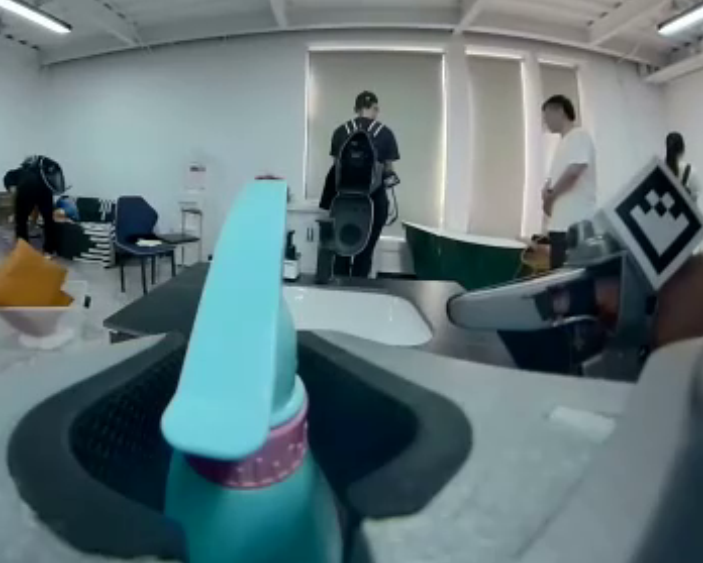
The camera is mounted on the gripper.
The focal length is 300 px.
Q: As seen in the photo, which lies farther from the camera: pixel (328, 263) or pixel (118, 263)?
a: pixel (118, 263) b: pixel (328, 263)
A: a
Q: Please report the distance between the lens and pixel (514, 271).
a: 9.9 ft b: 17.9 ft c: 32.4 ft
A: a
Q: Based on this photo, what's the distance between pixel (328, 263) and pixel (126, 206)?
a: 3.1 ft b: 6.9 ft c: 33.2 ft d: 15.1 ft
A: b
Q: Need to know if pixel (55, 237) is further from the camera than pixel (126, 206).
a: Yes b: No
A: a
